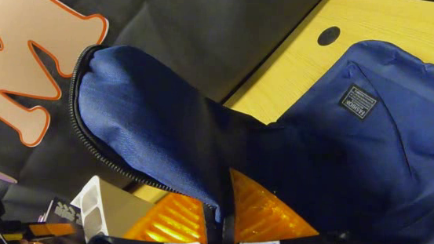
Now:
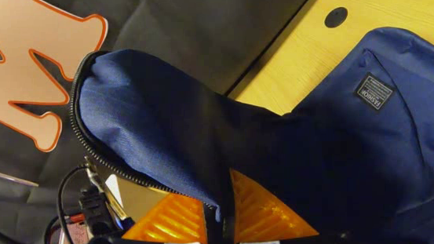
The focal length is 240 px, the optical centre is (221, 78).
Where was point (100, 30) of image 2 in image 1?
[101, 29]
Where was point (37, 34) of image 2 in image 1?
[38, 26]
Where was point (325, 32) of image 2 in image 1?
[317, 49]
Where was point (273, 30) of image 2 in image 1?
[266, 46]
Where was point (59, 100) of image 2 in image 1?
[50, 95]
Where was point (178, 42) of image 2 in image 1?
[174, 50]
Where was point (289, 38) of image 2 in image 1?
[280, 55]
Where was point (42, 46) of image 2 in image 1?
[42, 39]
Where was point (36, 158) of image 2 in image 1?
[19, 152]
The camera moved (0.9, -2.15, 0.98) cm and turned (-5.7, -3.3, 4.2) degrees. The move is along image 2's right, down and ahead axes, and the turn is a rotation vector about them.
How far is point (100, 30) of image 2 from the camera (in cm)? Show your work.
Same point in image 1: (101, 29)
Lens distortion: too large to triangulate
Estimated depth ≈ 33.1 cm
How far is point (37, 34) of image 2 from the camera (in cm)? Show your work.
Same point in image 1: (38, 26)
Lens distortion: too large to triangulate
Estimated depth ≈ 28.1 cm
